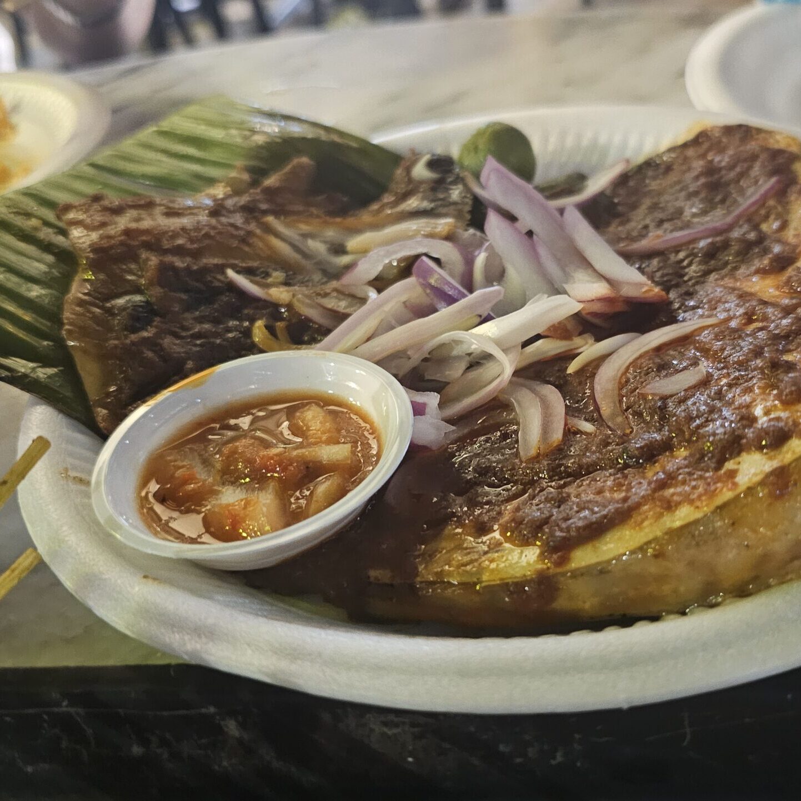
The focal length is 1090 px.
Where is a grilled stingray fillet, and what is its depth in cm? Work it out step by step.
Location: (186, 260)
Endpoints: (65, 337), (452, 163)
Size in pixels = √((452 − 65)² + (337 − 163)²) = 424 px
Actual size ≈ 11.0 cm
Depth = focal length × actual size ÷ size in pixels = 1090 × 11.0 ÷ 424 = 28.3 cm
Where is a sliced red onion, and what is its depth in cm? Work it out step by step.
Location: (702, 229)
Endpoints: (617, 252), (782, 184)
Size in pixels = √((782 − 617)² + (252 − 184)²) = 178 px
Actual size ≈ 4.5 cm
Depth = focal length × actual size ÷ size in pixels = 1090 × 4.5 ÷ 178 = 27.6 cm
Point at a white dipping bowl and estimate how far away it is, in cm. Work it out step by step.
Location: (240, 391)
Endpoints: (94, 499), (406, 396)
Size in pixels = √((406 − 94)² + (499 − 396)²) = 329 px
Actual size ≈ 7.1 cm
Depth = focal length × actual size ÷ size in pixels = 1090 × 7.1 ÷ 329 = 23.5 cm
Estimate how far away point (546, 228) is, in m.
0.284
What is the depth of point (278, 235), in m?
0.299
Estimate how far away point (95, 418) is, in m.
0.254
